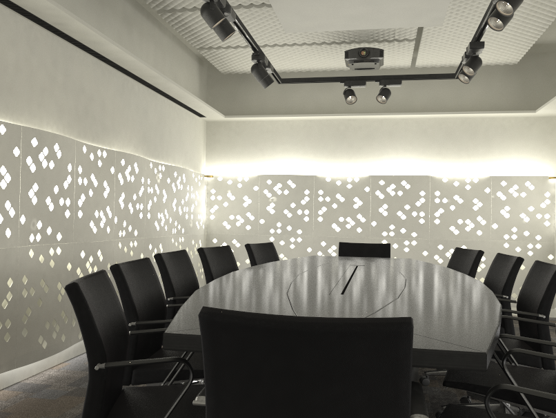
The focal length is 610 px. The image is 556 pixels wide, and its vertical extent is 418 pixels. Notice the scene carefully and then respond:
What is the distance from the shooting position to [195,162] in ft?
21.4

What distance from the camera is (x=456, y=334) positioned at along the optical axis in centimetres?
154

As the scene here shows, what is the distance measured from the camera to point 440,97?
6497 millimetres

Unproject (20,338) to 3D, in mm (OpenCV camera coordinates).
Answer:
(-1392, 701, 3245)

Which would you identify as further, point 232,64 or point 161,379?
point 232,64

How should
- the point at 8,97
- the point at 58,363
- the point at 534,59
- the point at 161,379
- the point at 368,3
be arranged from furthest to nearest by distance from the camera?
the point at 534,59 → the point at 58,363 → the point at 368,3 → the point at 8,97 → the point at 161,379

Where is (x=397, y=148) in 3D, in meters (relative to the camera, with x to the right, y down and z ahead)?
(1.27, -0.64, 6.56)

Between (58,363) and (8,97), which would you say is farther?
(58,363)

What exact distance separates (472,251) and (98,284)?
3.00 meters

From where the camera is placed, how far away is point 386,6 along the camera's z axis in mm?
3513

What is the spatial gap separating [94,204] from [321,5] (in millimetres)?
1949

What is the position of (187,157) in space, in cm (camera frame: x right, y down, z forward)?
(-93, -53, 627)

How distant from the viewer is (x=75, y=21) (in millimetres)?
3383

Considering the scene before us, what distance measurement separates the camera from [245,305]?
196 cm

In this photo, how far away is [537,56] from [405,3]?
3.49m

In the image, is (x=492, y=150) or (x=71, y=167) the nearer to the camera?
(x=71, y=167)

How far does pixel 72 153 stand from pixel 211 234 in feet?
10.1

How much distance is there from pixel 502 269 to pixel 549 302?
919mm

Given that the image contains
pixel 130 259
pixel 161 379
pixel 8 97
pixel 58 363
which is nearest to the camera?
pixel 161 379

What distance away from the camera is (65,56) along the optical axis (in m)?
3.80

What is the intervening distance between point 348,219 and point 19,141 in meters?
4.06

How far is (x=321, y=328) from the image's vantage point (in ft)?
3.71

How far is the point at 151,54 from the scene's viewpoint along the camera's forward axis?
5229 millimetres
